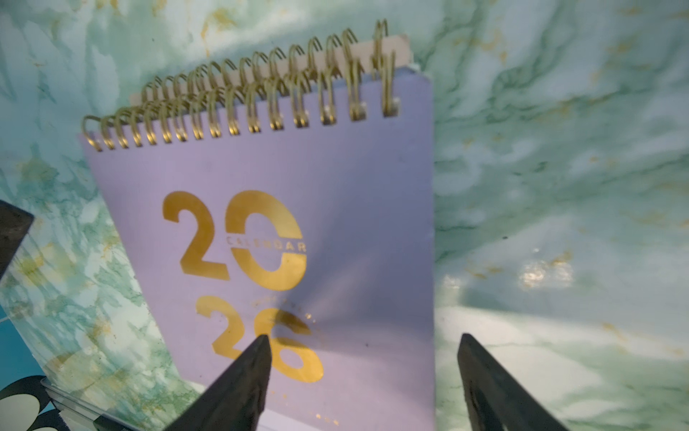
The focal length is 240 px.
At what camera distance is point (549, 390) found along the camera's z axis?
4.25 inches

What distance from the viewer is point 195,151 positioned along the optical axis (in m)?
0.085

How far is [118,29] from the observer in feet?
0.431

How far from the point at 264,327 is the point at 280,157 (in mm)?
72

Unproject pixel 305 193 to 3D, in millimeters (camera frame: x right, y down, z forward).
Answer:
(-16, -5, 75)

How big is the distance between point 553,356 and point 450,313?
4.3 centimetres

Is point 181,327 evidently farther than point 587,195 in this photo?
Yes

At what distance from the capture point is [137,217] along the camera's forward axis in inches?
4.29

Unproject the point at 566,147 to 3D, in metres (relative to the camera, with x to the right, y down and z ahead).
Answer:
(0.071, -0.020, 0.082)

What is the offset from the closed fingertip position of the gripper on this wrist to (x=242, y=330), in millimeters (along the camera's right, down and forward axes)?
(-54, 1, 16)

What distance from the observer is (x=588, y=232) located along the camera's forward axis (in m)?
0.086

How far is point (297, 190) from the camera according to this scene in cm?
7.6

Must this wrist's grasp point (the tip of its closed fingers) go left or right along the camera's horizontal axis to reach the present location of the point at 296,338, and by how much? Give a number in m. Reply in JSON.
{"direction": "left", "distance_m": 0.026}

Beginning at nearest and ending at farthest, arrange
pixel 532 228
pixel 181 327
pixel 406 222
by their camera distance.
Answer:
pixel 406 222
pixel 532 228
pixel 181 327

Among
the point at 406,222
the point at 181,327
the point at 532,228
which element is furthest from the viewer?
the point at 181,327

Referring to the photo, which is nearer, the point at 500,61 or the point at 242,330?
the point at 500,61

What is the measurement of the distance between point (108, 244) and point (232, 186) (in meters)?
0.204

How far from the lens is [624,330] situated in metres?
0.091

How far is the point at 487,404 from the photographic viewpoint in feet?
0.249

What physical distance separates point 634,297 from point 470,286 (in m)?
0.054

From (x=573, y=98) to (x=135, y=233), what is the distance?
18.4cm

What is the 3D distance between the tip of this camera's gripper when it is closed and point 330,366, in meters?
0.014

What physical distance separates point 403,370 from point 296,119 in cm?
8.6

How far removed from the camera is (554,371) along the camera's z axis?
0.105 meters

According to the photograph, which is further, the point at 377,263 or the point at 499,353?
the point at 499,353

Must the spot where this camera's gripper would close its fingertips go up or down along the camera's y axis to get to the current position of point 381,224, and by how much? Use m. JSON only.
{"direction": "up", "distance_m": 0.047}

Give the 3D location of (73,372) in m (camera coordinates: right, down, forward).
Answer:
(-0.416, 0.218, 0.352)
